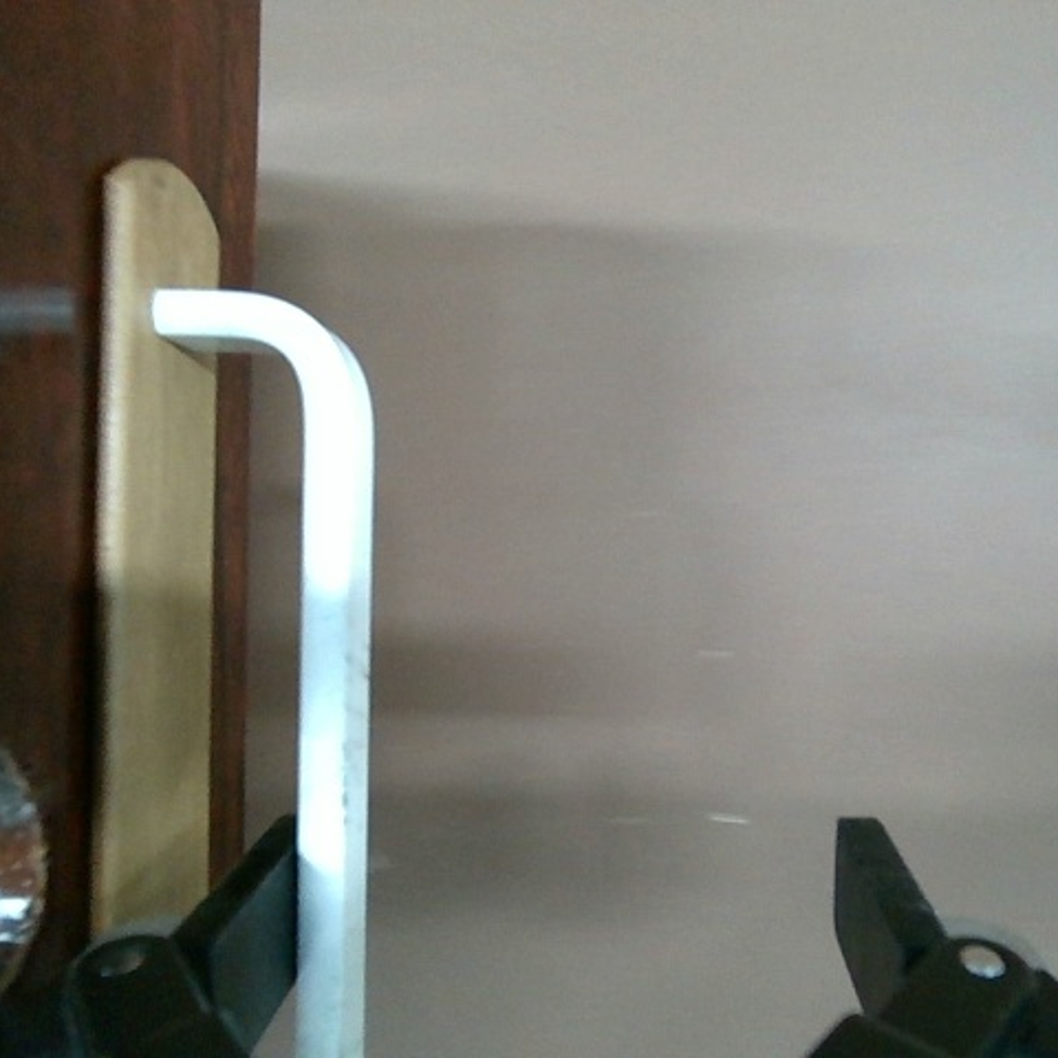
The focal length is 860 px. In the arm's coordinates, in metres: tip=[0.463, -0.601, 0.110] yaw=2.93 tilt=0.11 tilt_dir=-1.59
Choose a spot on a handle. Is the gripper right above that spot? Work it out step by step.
Handle: pixel (336, 662)
Where the gripper would land: (614, 734)
Offset right in the image ~ -0.033 m
Offset up in the image ~ 0.043 m
Image right, in the arm's axes = (cos(yaw), sin(yaw)) = (cos(2.93), sin(2.93)) = (-0.978, 0.210)
Image up, in the arm's axes = (-sin(yaw), cos(yaw)) = (-0.210, -0.978)
Move = offset right * image right + offset up * image up = -0.033 * (-0.978, 0.210) + 0.043 * (-0.210, -0.978) = (0.023, -0.049) m
Target = tip + move = (0.463, -0.601) + (0.023, -0.049) = (0.486, -0.650) m
Distance to move = sqrt(0.023**2 + (-0.049)**2) = 0.054 m
Lined up (within 0.02 m)? 0.054 >= 0.02, so no
